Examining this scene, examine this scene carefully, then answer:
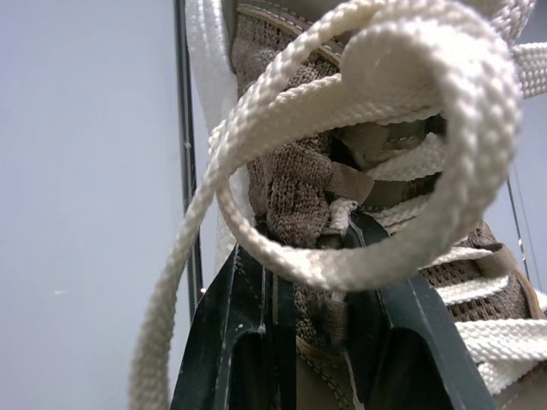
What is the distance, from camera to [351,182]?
3.22 inches

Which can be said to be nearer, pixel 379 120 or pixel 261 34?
pixel 379 120

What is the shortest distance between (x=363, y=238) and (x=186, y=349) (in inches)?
1.63

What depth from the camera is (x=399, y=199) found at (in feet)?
0.31

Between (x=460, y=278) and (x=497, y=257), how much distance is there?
1.3 cm

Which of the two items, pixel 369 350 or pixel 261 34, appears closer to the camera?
pixel 369 350

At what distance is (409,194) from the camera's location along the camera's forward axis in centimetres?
9.3

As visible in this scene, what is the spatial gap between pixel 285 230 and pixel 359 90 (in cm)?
3.4

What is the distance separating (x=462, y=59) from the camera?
5.5 cm

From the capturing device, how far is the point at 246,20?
0.317 ft

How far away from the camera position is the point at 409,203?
3.65 inches

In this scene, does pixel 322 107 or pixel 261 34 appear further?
pixel 261 34

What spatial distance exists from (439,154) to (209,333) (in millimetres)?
67

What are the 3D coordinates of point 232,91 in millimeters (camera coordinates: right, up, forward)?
(-14, 34, 107)

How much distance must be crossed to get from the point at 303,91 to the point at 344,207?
0.03 m

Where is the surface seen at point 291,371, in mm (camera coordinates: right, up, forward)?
(3, -34, 67)

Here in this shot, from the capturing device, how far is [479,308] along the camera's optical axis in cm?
9.4

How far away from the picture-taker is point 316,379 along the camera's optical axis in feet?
0.28

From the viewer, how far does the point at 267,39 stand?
92 millimetres

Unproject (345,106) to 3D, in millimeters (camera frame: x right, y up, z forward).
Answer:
(13, 18, 65)

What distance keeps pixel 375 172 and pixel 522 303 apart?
6.2cm
